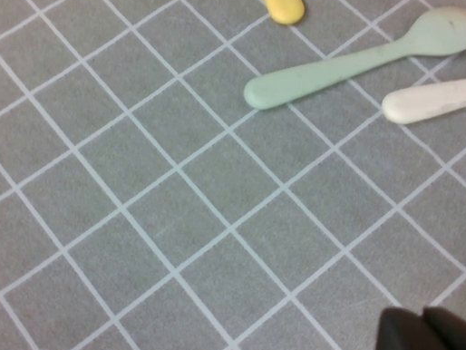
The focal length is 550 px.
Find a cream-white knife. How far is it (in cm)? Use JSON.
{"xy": [441, 99], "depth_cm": 32.0}
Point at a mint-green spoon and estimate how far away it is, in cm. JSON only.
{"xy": [364, 58], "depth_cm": 33.7}
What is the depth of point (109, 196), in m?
0.313
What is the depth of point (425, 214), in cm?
30.3
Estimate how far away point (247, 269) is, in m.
0.294
